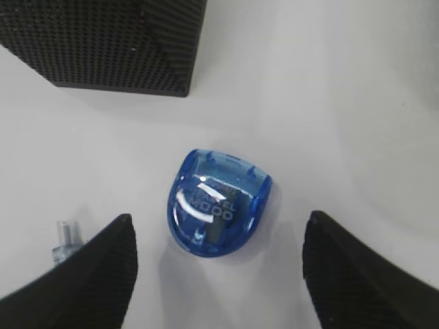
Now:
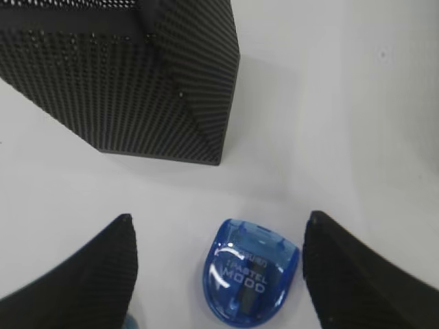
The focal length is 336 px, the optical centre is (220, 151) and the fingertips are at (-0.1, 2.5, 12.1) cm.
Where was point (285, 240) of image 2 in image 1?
[255, 167]
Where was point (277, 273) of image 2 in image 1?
[246, 200]
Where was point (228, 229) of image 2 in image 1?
[195, 159]
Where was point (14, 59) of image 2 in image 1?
out of view
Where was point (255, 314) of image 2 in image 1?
[223, 242]
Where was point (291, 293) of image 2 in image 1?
[263, 219]
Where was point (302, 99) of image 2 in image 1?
[279, 22]
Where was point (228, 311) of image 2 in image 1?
[193, 241]
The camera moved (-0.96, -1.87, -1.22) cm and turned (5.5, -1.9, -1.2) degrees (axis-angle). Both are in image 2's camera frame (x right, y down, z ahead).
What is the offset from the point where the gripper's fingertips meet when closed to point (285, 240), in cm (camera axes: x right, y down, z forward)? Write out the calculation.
Match in image 1: (255, 167)
Lens distortion: small
Without the rotation = (255, 167) rotated by (-5.5, 1.9, 1.2) degrees = (266, 201)
Parallax in y = 201 − 240 = -39 px
Pixels from centre = 201 − 151 = 50 px
Depth = (focal length × move down − pixels from centre × move ahead) ÷ parallax = (336 × (-1.87) − 50 × (-1.22)) ÷ (-39) = (-628.32 − (-61)) ÷ (-39) = -567.32 ÷ (-39) = 14.5 cm
Right of the camera = (x − centre x) × depth ÷ focal length = (285 − 220) × 14.5 ÷ 336 = 2.8 cm
Down from the camera = (y − centre y) × depth ÷ focal length = (240 − 151) × 14.5 ÷ 336 = 3.8 cm
Offset = (right, down, depth) − fingertips = (2.8, 3.8, 14.5) − (-0.1, 2.5, 12.1) = (2.9, 1.3, 2.4) cm
If I closed now, would that point be between the fingertips? no
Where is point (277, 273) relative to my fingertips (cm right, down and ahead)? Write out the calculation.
Match in image 1: (246, 200)
Lens distortion: small
Without the rotation = (246, 200) rotated by (-5.5, 1.9, 1.2) degrees = (256, 234)
Parallax in y = 234 − 273 = -39 px
Pixels from centre = 234 − 151 = 83 px
Depth = (focal length × move down − pixels from centre × move ahead) ÷ parallax = (336 × (-1.87) − 83 × (-1.22)) ÷ (-39) = (-628.32 − (-101.26)) ÷ (-39) = -527.06 ÷ (-39) = 13.5 cm
Right of the camera = (x − centre x) × depth ÷ focal length = (277 − 220) × 13.5 ÷ 336 = 2.3 cm
Down from the camera = (y − centre y) × depth ÷ focal length = (273 − 151) × 13.5 ÷ 336 = 4.9 cm
Offset = (right, down, depth) − fingertips = (2.3, 4.9, 13.5) − (-0.1, 2.5, 12.1) = (2.4, 2.4, 1.4) cm
If I closed now, would that point be between the fingertips? no
